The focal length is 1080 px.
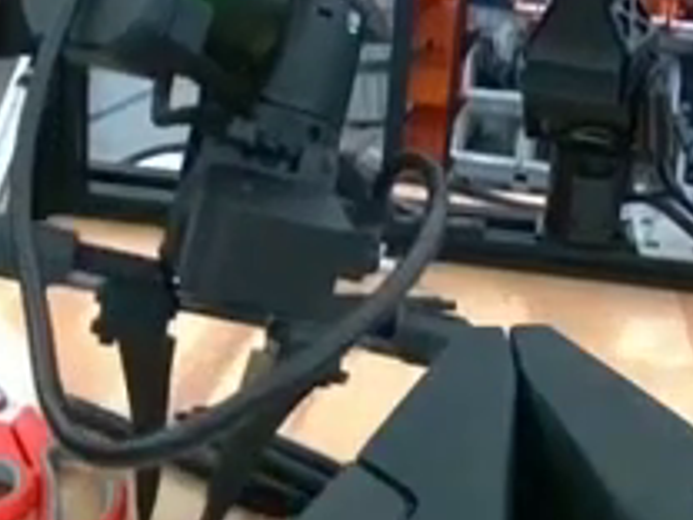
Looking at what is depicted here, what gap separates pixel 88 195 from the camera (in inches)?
29.23

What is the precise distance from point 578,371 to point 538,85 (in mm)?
589

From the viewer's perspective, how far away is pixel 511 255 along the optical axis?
2.284 ft

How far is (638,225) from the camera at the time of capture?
710 mm

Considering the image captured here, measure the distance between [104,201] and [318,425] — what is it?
313mm

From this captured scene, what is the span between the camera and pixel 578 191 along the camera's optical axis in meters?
0.69

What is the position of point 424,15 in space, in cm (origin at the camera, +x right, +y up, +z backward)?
(18.1, 55.8, -241.9)

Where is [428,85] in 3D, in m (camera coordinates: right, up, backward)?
(0.192, 0.405, -2.465)

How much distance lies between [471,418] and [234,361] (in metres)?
0.47

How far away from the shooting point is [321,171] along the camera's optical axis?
0.39 meters

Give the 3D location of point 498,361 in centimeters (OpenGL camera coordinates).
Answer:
(1.3, -0.9, -9.3)

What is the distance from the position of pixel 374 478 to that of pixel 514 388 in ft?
0.07

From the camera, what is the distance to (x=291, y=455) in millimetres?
445

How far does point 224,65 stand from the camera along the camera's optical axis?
362 millimetres

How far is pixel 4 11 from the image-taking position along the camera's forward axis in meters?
3.58

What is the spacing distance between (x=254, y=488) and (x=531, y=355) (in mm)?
345

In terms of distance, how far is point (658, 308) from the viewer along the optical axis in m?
0.65

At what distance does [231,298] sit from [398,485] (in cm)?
30.0
